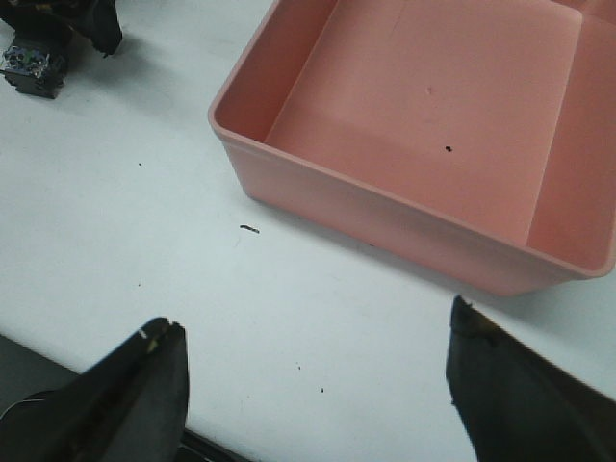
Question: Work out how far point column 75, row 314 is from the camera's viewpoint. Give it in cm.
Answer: 33.1 cm

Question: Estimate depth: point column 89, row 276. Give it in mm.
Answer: 341 mm

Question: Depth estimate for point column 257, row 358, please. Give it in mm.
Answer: 325 mm

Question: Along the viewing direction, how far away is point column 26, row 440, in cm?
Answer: 6.6 cm

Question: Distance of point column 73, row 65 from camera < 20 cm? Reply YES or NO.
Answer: NO

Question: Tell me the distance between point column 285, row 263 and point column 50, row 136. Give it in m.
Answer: 0.215 m

